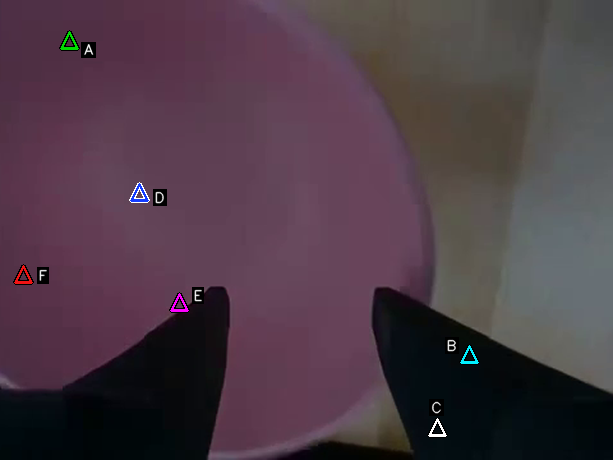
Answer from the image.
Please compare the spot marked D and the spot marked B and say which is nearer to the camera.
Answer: spot marked B
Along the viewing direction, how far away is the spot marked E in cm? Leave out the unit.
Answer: 15.5
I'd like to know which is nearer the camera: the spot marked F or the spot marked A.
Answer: spot marked A
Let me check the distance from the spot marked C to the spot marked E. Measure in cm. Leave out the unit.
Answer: 10.6
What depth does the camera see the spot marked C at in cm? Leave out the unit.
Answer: 7.8
